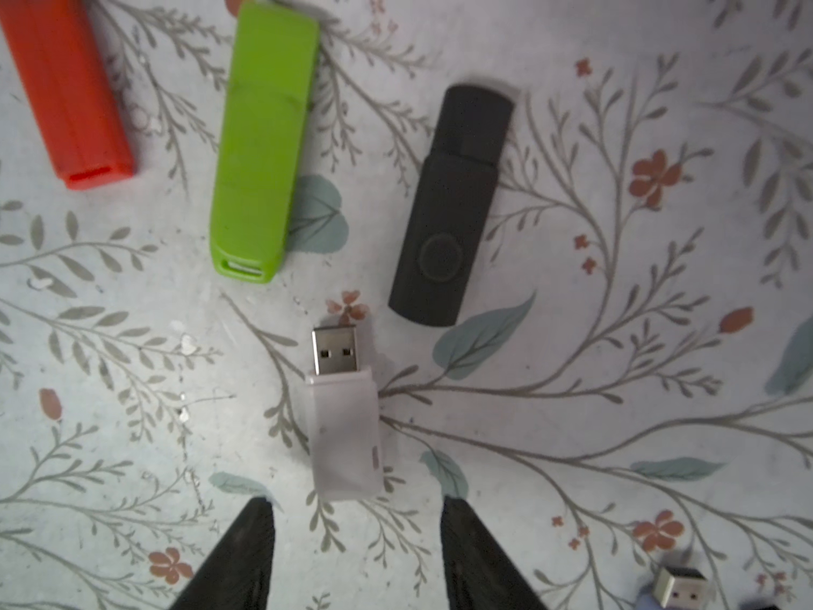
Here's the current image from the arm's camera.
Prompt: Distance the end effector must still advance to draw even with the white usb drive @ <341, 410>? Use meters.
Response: 0.017

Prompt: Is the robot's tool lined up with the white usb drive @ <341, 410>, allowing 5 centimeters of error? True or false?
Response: true

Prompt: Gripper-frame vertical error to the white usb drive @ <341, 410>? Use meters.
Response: 0.020 up

